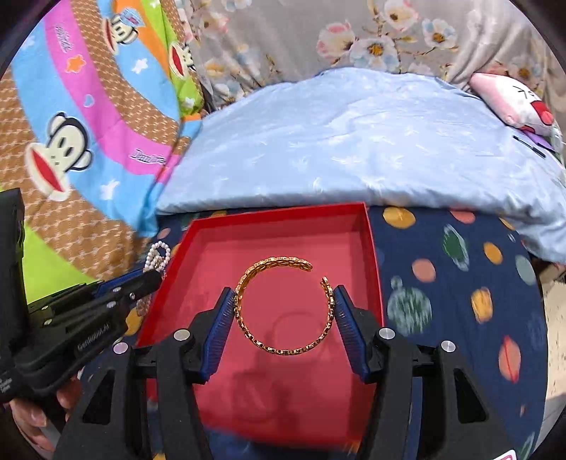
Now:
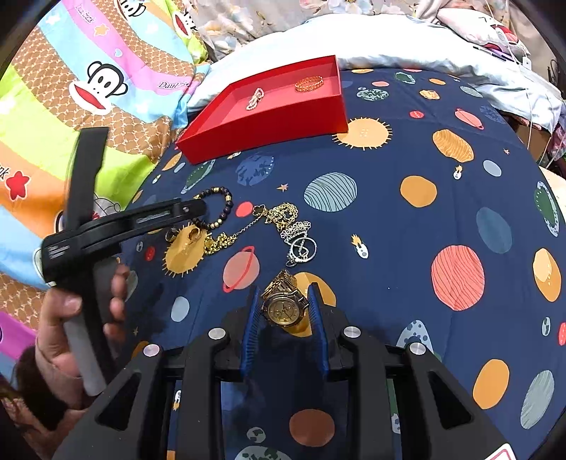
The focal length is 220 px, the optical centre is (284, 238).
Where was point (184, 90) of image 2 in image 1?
[158, 172]
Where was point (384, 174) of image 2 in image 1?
out of view
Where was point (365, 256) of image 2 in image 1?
out of view
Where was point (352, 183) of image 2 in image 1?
out of view
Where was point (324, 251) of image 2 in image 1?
out of view
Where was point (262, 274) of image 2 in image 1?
out of view
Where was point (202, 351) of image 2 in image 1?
on the gripper
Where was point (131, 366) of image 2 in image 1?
on the gripper
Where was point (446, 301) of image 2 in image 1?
out of view
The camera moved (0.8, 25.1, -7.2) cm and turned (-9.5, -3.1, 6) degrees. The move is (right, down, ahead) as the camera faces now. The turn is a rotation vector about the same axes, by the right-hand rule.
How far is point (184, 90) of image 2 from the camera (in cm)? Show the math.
Match in image 1: (158, 172)
Lens distortion: too large to triangulate
Depth ≈ 49.4 cm
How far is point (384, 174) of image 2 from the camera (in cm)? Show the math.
Match in image 1: out of view, so can't triangulate
Depth ≈ 18.1 cm
